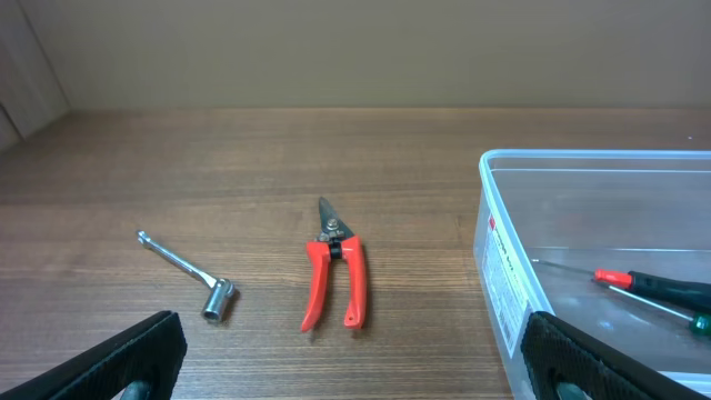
**Question:** Along the optical axis, what's the offset from the point at [31, 378] to the point at [688, 232]?
**Answer:** 6.6 centimeters.

**Question:** Quick one: depth of the point at [284, 148]?
**Answer:** 51.0 centimeters.

**Question:** How far back from the lens is the point at [270, 225]?
**Answer:** 37.8 centimeters.

**Question:** Distance of the point at [167, 297] from the lens?
**Answer:** 30.6 centimeters.

**Question:** Give me the depth of the point at [199, 181].
**Answer:** 44.8 centimeters.

**Question:** Quick one: depth of the point at [449, 212]?
**Answer:** 38.6 centimeters.

**Question:** Distance from the point at [199, 181] to the point at [688, 232]?
**Answer:** 51.1 centimeters.

